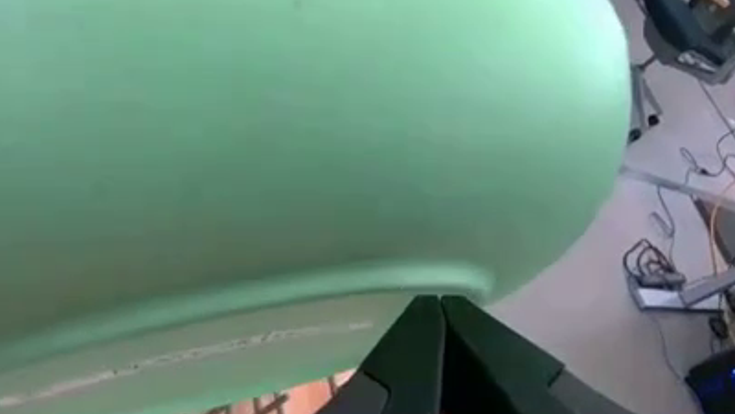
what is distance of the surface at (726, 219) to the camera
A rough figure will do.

309 centimetres

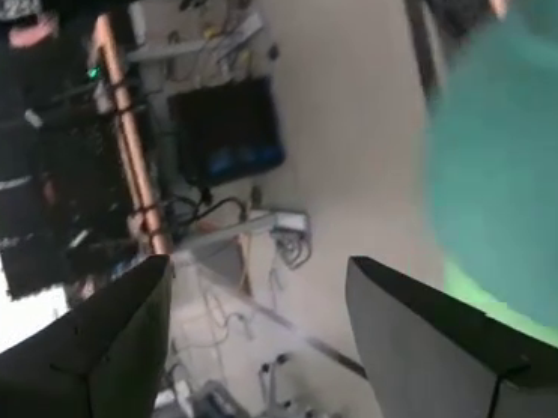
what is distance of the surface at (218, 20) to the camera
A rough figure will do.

282 centimetres

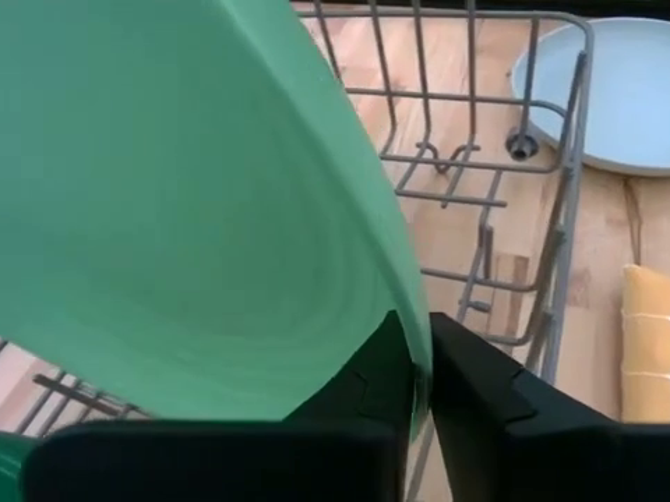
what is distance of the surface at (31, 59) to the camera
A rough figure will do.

11 centimetres

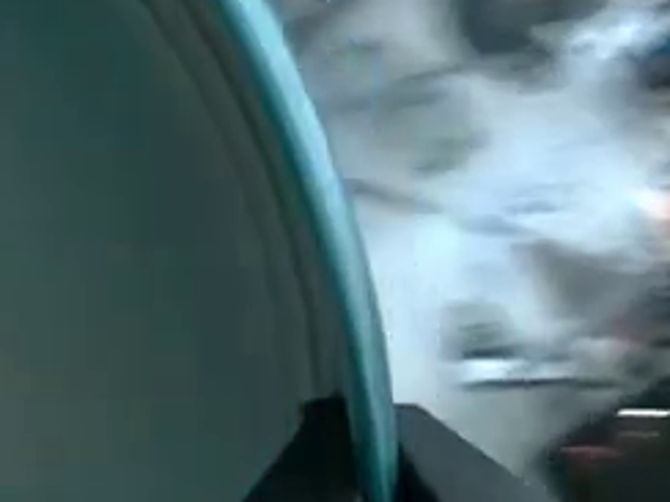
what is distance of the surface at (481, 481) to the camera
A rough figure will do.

8 centimetres

